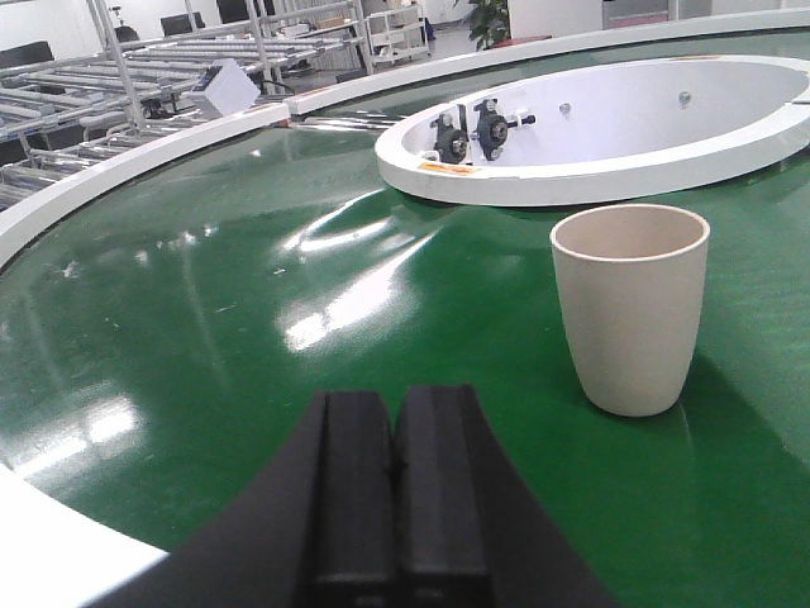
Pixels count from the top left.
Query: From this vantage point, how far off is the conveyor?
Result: 23.3 inches
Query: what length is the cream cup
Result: 4.7 inches
